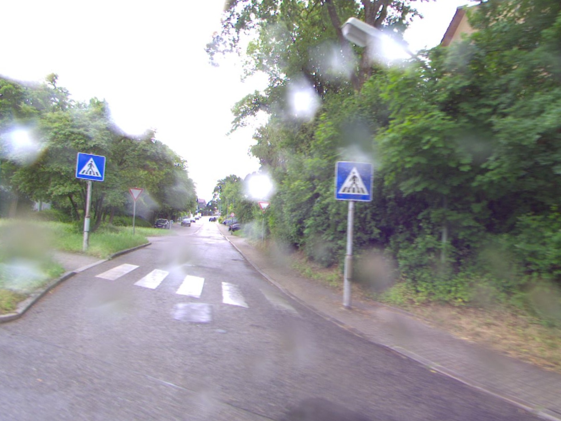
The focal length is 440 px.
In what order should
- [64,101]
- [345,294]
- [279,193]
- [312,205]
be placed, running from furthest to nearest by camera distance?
1. [64,101]
2. [279,193]
3. [312,205]
4. [345,294]

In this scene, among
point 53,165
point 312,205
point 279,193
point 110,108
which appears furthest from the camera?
point 279,193

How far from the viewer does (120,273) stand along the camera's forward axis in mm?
12209

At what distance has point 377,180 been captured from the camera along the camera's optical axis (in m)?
10.1

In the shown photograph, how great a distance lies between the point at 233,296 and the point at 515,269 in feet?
20.1

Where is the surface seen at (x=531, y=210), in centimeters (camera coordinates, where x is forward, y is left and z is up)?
(915, -548, 2)

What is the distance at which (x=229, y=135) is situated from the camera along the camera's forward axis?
3035 centimetres

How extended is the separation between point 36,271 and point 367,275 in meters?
7.88

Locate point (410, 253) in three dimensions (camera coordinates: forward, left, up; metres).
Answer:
(10.38, -3.15, -1.00)

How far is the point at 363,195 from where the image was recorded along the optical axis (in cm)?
983

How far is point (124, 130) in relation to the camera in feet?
61.8

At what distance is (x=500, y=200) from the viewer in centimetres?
989

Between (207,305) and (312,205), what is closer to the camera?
(207,305)

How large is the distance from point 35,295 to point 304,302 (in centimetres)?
527

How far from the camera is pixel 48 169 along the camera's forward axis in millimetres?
17829

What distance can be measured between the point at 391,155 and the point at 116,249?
12081 millimetres

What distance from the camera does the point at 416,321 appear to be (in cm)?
857

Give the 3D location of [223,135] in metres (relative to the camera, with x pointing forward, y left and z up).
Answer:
(30.38, 3.69, 4.73)

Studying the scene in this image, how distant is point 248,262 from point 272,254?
9.55 feet

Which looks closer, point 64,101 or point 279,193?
point 279,193

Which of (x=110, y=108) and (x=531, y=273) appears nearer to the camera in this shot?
(x=531, y=273)

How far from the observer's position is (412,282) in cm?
985

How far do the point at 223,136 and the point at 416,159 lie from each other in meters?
21.5
